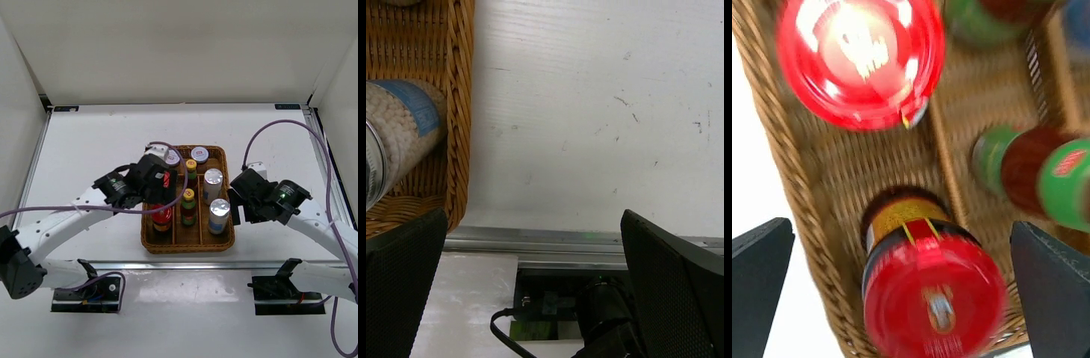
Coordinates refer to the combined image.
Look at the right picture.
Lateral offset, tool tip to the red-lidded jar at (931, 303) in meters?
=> 0.013 meters right
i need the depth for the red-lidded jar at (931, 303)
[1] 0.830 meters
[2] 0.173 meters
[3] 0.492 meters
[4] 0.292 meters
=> [2] 0.173 meters
